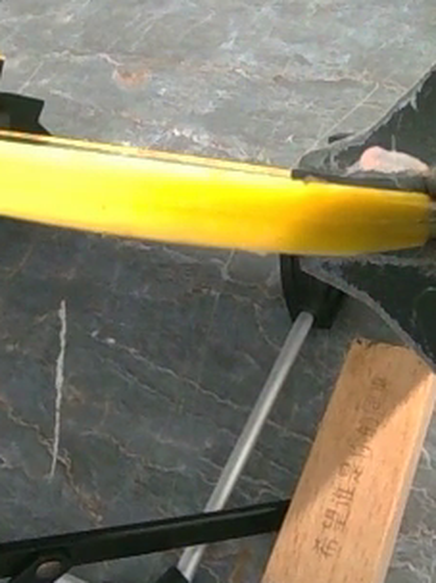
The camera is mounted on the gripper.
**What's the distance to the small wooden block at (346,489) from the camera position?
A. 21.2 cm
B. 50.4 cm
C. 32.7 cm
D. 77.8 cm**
A. 21.2 cm

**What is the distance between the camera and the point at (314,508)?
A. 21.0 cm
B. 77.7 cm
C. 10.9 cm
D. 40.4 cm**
A. 21.0 cm

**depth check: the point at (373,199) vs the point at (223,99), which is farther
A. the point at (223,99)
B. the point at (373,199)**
A. the point at (223,99)

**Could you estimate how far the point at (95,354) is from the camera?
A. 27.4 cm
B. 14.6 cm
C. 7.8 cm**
A. 27.4 cm

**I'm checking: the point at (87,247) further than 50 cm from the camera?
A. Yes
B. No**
B. No

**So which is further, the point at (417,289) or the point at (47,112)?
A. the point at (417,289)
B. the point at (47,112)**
B. the point at (47,112)

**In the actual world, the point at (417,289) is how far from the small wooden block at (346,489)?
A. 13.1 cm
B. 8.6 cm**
A. 13.1 cm

